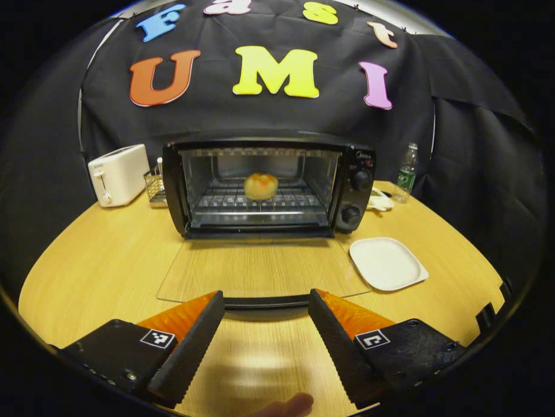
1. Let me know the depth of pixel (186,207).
284 mm.
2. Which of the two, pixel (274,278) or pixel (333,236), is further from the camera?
Pixel (333,236).
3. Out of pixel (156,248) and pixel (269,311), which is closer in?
Pixel (269,311).
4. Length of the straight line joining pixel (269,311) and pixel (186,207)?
216 mm.
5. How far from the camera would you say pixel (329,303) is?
114 mm.
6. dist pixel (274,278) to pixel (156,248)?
213 mm.
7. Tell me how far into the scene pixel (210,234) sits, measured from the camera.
305 mm.
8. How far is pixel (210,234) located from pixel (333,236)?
210 mm.
